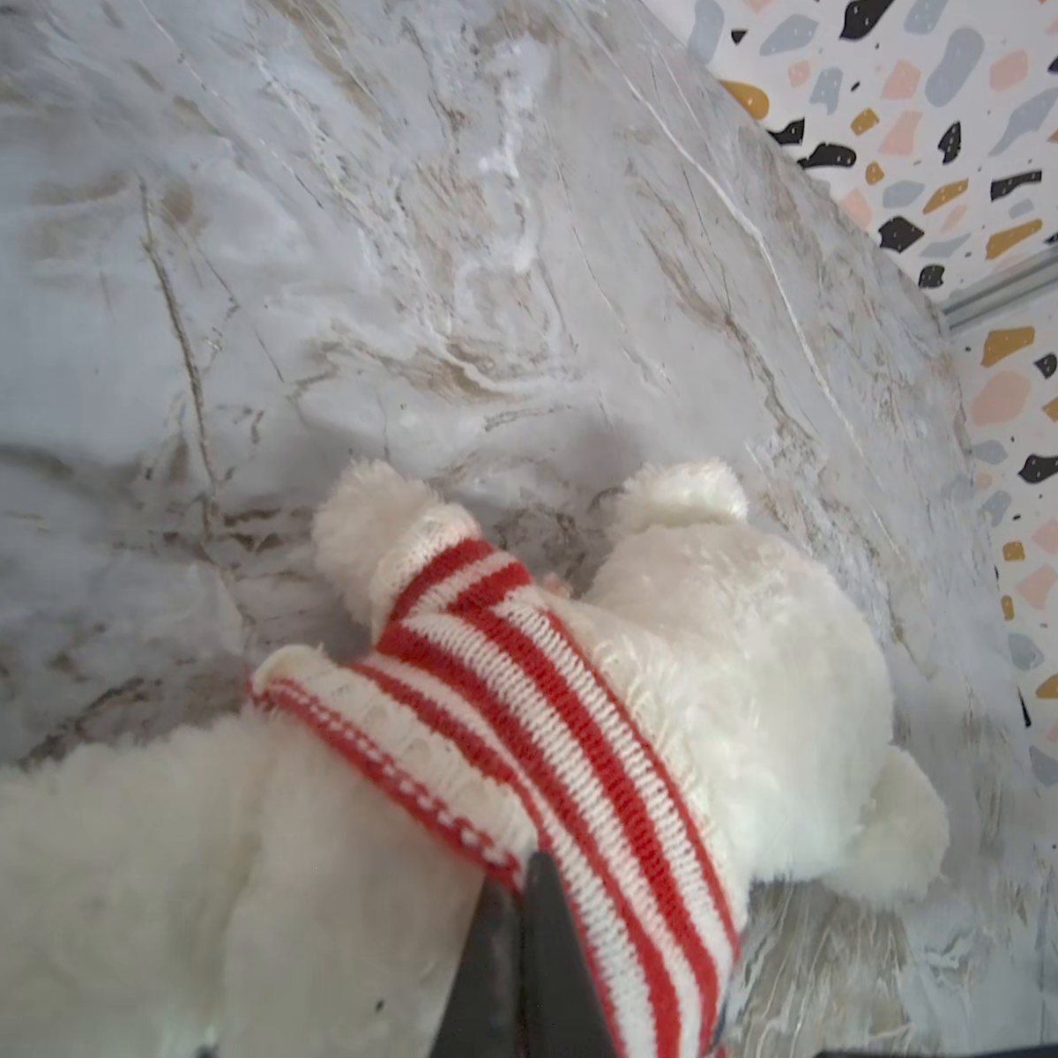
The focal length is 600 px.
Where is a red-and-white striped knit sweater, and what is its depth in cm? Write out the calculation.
Position in the image: (473, 714)
Edge pixels: (385, 625), (731, 966)
Size in the image = sqrt((731 - 385)^2 + (966 - 625)^2) = 486 px
Actual size: about 9.7 cm
Depth = focal length * actual size / size in the image = 600 * 9.7 / 486 = 12.0 cm
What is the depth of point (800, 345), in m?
0.446
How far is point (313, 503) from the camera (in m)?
0.195
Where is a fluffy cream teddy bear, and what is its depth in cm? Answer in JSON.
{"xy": [720, 666], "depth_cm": 15.8}
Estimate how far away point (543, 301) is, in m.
0.281
